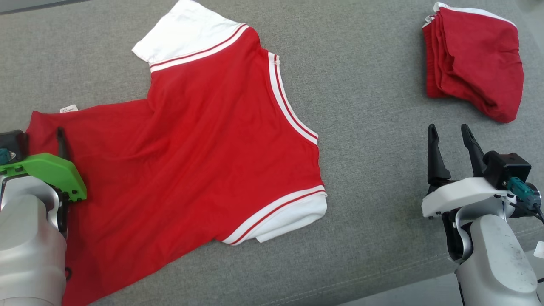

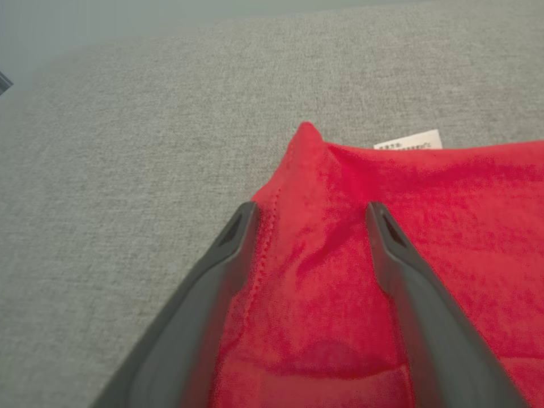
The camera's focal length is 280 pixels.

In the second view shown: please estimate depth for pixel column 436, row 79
It's roughly 0.129 m from the lens.
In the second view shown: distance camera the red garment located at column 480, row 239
It's 0.084 m away.
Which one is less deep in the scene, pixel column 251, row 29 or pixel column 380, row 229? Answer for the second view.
Closer: pixel column 380, row 229
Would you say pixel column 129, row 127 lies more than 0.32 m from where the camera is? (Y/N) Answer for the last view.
N
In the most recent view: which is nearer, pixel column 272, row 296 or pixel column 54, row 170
It's pixel column 272, row 296.
